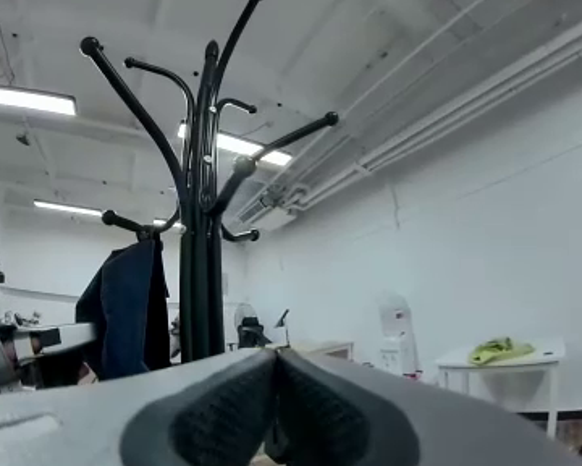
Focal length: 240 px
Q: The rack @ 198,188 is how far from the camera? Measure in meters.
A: 0.30
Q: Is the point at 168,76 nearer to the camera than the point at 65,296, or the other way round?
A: point at 168,76
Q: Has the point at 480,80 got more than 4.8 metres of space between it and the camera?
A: no
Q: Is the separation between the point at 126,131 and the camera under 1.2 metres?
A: no
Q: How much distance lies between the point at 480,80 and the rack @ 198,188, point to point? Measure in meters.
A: 3.19
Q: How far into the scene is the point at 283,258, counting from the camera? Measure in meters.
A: 4.86
